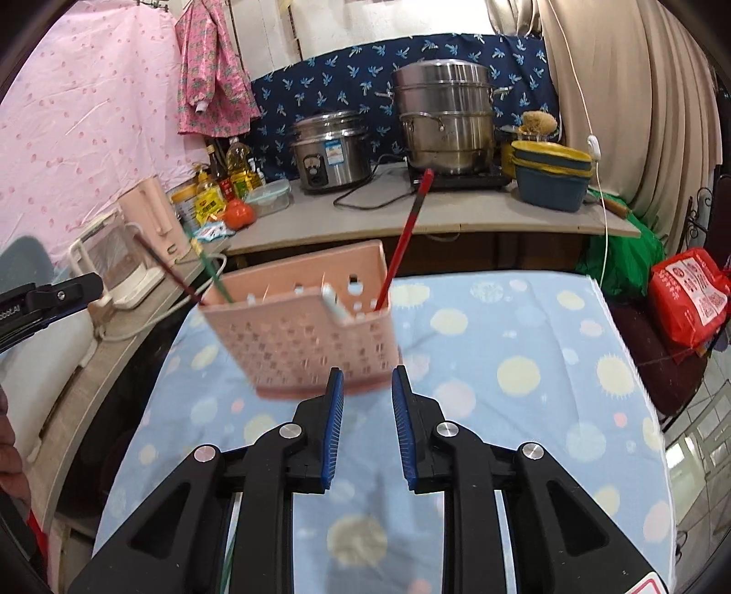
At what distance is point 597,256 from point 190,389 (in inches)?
39.33

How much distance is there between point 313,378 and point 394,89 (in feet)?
2.46

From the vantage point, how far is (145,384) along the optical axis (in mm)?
548

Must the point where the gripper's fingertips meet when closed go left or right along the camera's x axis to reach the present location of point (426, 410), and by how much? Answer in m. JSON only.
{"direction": "right", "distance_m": 0.018}

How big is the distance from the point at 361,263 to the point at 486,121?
62.5 cm

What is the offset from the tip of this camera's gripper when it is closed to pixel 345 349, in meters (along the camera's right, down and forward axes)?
(-0.022, 0.004, 0.141)

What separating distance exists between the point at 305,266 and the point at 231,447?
0.743ft

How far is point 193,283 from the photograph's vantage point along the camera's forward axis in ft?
1.87

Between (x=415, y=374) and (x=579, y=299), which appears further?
(x=579, y=299)

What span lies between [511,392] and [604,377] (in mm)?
130

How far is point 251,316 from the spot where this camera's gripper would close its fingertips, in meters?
0.15

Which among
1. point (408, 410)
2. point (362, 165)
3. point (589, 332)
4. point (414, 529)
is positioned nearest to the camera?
point (408, 410)

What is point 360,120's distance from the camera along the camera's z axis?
0.78 m

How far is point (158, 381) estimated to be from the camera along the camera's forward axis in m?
0.38

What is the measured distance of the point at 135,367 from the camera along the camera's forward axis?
0.54m

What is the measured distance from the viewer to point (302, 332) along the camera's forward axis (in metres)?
0.25

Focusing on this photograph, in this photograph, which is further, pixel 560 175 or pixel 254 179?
pixel 254 179

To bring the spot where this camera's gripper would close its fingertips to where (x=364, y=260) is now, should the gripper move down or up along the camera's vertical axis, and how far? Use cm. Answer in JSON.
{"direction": "up", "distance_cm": 8.3}

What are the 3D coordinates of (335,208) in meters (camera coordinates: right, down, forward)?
(-0.086, -0.269, 0.734)

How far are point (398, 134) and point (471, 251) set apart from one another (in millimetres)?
613

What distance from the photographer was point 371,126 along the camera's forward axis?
0.94 meters

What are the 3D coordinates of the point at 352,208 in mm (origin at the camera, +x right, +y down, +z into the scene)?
(-39, -257, 704)

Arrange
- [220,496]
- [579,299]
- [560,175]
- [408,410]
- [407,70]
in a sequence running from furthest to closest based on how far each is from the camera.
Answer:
1. [407,70]
2. [560,175]
3. [579,299]
4. [408,410]
5. [220,496]

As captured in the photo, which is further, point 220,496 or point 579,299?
point 579,299

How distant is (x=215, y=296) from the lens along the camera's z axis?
0.28m

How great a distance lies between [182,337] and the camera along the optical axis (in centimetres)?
46.4

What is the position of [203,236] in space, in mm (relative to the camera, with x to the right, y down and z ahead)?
(-464, -202, 687)
